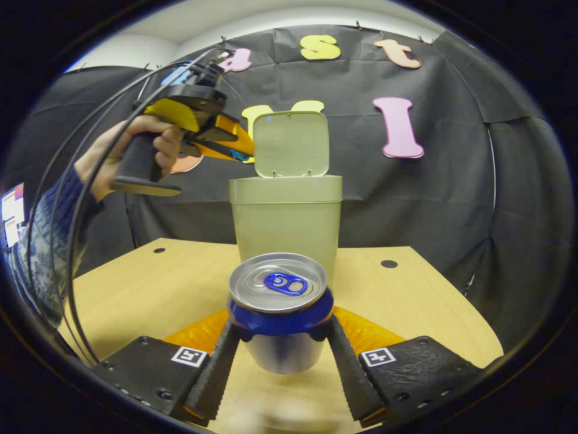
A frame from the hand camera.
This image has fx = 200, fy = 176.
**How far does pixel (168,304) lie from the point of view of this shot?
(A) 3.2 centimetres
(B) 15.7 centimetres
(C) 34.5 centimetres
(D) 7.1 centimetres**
(C)

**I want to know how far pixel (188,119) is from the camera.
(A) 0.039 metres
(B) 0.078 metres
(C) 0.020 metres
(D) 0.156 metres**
(D)

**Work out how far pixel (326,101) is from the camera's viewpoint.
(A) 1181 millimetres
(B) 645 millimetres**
(B)

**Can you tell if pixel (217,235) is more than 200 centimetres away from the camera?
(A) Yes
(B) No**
(B)

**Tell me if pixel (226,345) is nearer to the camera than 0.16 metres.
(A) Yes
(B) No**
(A)

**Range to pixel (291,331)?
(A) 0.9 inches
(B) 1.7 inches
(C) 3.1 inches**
(C)

